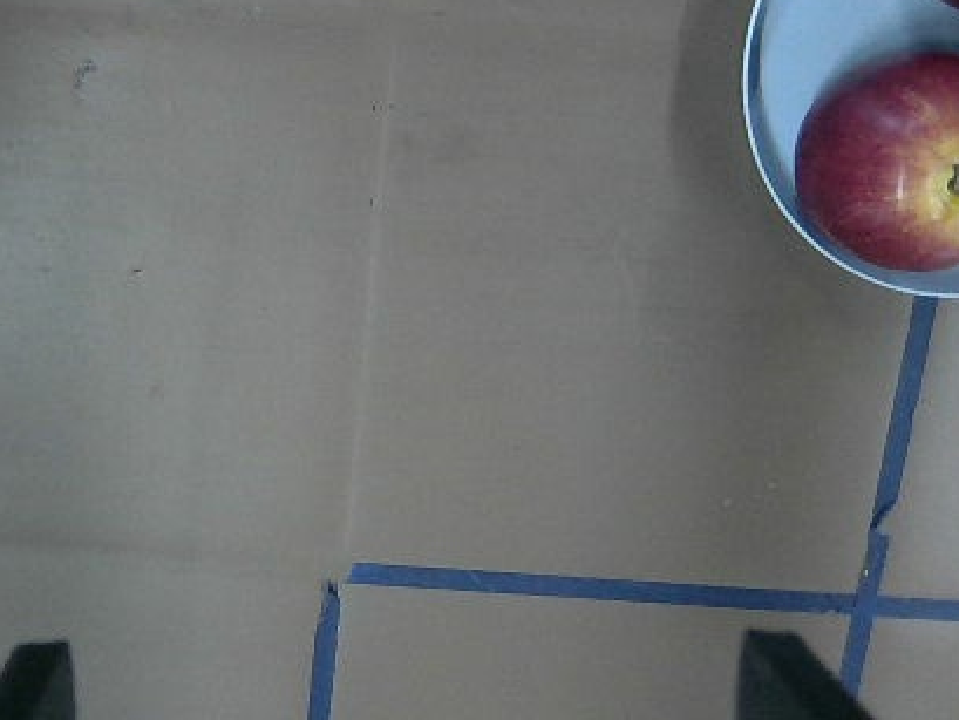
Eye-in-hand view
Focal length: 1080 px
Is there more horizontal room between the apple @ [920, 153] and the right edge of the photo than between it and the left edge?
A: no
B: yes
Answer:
A
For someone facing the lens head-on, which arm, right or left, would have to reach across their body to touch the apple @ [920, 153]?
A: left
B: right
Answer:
B
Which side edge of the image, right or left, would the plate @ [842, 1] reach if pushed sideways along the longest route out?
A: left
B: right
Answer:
A
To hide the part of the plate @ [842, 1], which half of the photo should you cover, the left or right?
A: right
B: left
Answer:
A
